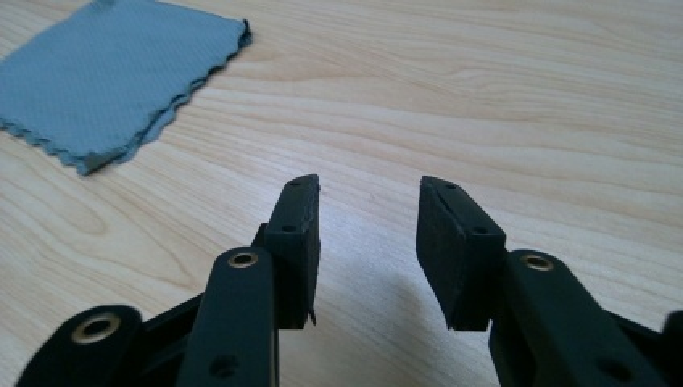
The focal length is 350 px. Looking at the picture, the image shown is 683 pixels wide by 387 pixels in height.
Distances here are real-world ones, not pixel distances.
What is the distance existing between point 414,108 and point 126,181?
0.452ft

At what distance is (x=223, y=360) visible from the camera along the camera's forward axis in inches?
1.99

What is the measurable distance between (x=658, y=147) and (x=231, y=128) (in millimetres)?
192

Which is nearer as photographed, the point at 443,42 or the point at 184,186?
the point at 184,186

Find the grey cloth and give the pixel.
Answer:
(103,89)

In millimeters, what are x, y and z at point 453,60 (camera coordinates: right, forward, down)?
(62, 192, -73)

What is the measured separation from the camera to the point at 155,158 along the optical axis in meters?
0.163

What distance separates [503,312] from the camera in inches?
2.61

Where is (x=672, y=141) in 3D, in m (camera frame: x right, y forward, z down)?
(0.144, 0.151, -0.023)

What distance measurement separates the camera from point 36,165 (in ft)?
0.541

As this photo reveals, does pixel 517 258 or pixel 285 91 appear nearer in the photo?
pixel 517 258

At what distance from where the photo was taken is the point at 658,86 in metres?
0.171

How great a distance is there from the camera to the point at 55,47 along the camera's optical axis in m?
0.215

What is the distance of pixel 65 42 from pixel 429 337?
26.8 centimetres

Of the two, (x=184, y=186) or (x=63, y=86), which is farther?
(x=63, y=86)

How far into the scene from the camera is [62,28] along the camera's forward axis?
0.739 ft

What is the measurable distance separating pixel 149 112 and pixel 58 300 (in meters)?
0.096

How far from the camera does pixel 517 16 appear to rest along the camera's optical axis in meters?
0.213
